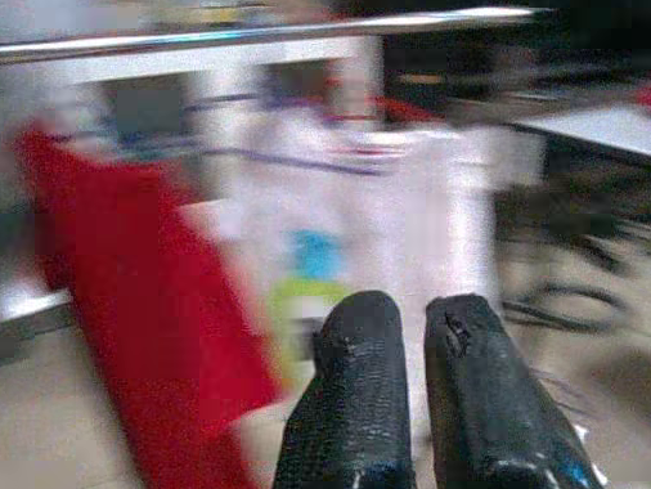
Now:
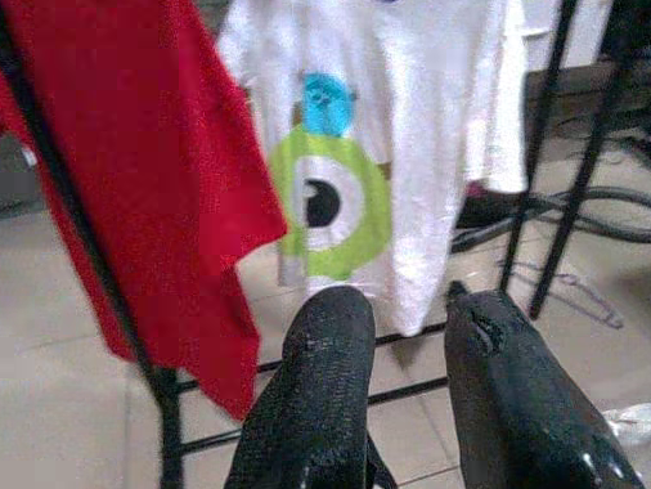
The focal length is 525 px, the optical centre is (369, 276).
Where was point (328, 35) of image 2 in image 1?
[313, 198]
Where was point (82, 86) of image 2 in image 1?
[113, 267]
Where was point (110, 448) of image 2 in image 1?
out of view
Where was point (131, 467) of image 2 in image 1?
out of view
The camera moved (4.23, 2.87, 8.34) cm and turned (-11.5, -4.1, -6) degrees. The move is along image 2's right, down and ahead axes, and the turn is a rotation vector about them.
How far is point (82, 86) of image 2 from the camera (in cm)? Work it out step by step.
Same point in image 1: (113, 267)
Lens distortion: small
Without the rotation = (113, 267) rotated by (11.5, 4.1, 6) degrees = (159, 137)
Disparity in x = 159 - 82 = 77 px
Pixels from centre = 159 - 369 = -210 px
Depth = (focal length * move right - pixels from centre * move ahead) / disparity = (525 * 4.23 - (-210) * 8.34) / 77 = (2220.75 - (-1751.4)) / 77 = 3972.15 / 77 = 51.6 cm
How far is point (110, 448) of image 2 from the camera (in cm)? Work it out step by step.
Same point in image 1: out of view, so can't triangulate
Estimated depth ≈ 90.4 cm
